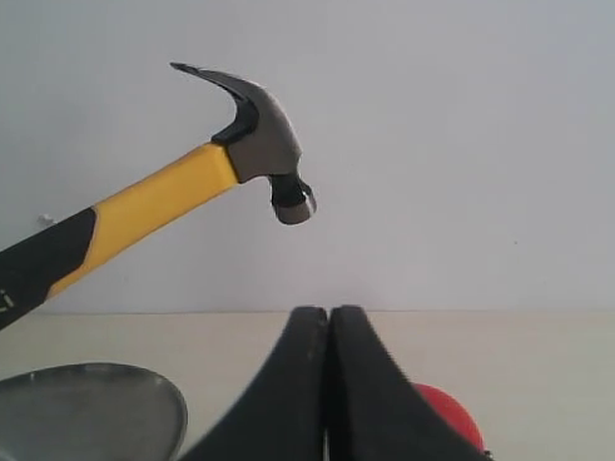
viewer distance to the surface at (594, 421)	50.4 centimetres
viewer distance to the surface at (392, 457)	7.2 centimetres
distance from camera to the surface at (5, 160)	71.4 centimetres
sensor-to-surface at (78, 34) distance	64.3 centimetres
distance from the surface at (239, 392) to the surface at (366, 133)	28.3 centimetres
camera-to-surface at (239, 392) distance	58.4 centimetres
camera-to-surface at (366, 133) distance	63.7 centimetres
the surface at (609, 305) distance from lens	67.0 centimetres
